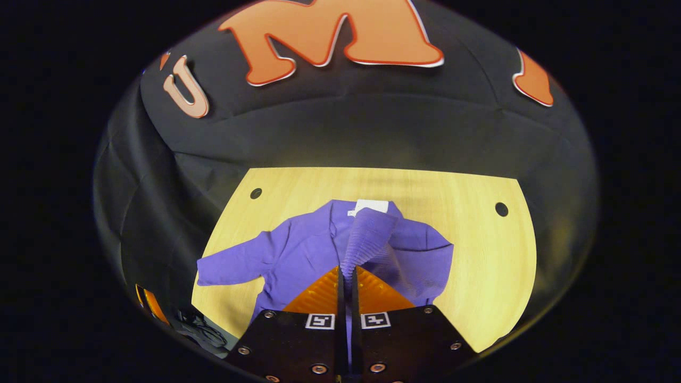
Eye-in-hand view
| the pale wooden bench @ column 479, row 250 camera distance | 31.2cm |
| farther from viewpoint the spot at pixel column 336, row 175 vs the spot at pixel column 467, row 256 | the spot at pixel column 336, row 175 |
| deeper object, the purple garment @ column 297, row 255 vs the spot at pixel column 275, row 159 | the spot at pixel column 275, row 159 |
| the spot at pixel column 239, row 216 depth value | 54.6cm |
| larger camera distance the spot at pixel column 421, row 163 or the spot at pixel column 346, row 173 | the spot at pixel column 346, row 173 |
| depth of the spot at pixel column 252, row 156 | 59.1cm |
